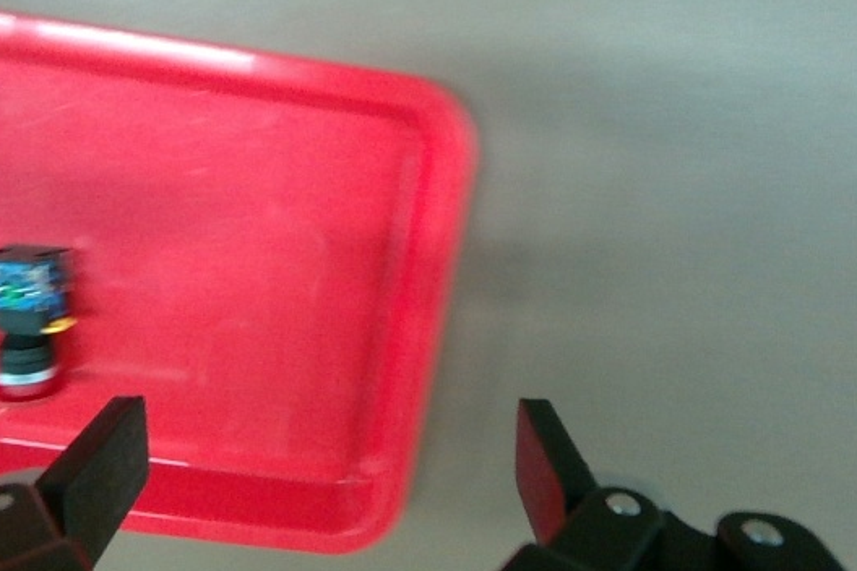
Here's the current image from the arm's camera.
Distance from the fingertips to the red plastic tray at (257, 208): 17.7 cm.
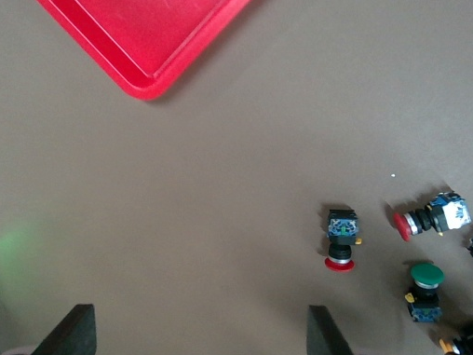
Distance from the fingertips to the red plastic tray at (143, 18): 38.2 cm.
